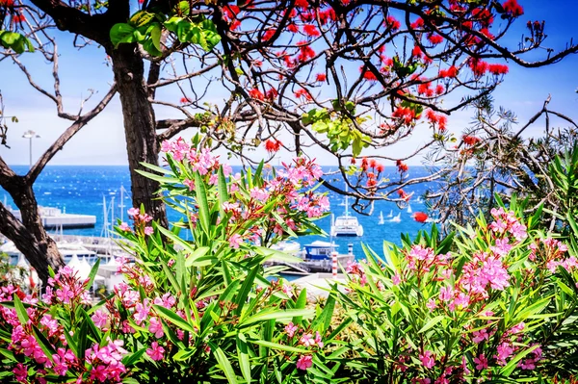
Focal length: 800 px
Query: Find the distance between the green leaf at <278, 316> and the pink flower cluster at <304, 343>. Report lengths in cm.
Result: ~12.0 cm.
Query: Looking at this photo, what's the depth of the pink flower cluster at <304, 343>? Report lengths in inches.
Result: ~66.3 in.
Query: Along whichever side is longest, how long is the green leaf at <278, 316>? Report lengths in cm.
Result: ~15.0 cm.
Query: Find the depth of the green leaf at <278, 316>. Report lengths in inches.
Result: ~63.1 in.
